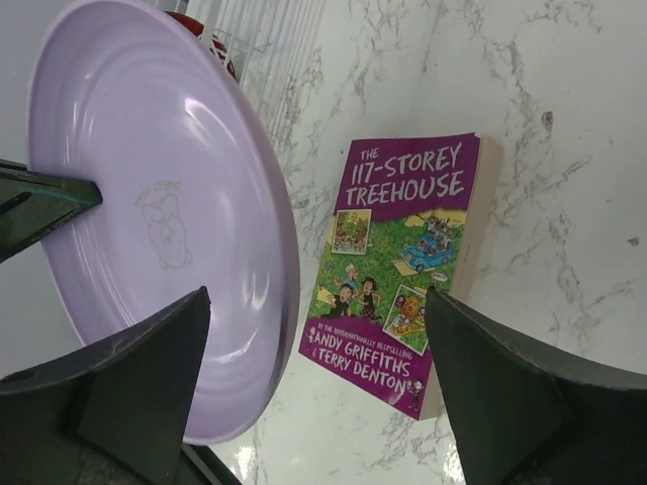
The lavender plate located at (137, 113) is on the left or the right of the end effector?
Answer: left
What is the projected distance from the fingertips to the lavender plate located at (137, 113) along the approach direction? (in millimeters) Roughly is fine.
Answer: 85
